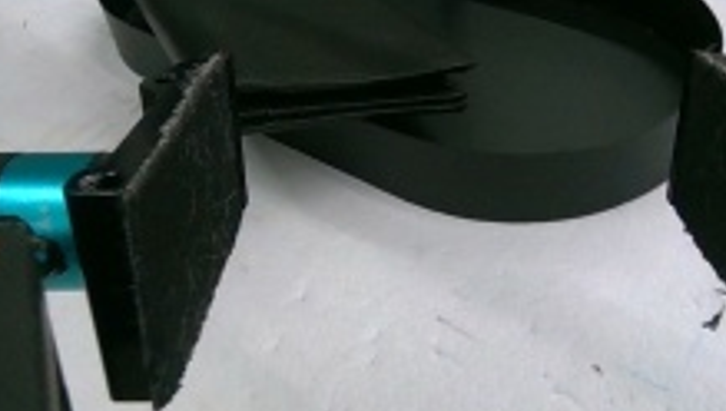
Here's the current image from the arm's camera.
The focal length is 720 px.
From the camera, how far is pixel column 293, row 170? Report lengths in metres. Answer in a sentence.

Looking through the camera, pixel column 293, row 170 is about 0.271 metres away.

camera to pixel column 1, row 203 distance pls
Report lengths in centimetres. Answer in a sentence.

The distance between the lens and pixel column 1, row 203 is 8.5 centimetres.

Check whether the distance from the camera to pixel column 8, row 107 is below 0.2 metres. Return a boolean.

False

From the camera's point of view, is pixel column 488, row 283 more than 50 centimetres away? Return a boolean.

False

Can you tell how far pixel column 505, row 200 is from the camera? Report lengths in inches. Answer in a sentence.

The distance from the camera to pixel column 505, row 200 is 9.1 inches.

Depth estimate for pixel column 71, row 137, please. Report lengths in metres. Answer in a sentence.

In this image, the depth of pixel column 71, row 137 is roughly 0.303 metres.

